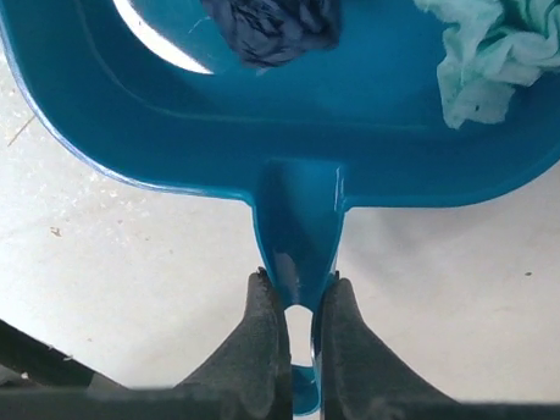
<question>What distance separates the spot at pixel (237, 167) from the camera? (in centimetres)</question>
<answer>12.0 cm</answer>
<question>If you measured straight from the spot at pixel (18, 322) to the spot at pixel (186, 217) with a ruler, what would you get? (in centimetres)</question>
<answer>11.0 cm</answer>
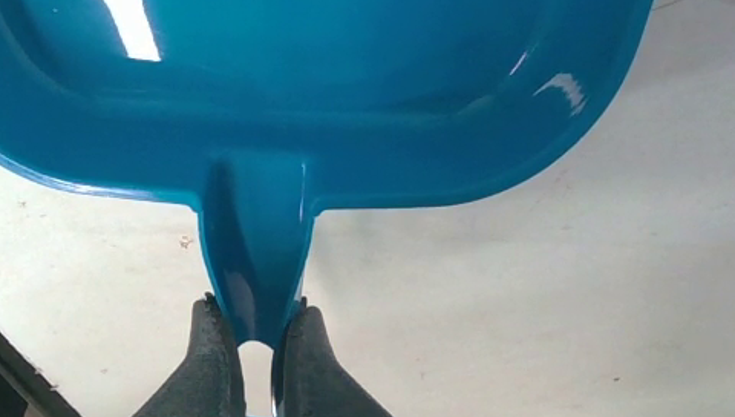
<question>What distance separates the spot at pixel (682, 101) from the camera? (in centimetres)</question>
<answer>17.7 cm</answer>
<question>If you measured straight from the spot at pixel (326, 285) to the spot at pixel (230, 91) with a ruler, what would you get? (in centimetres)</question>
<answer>8.2 cm</answer>
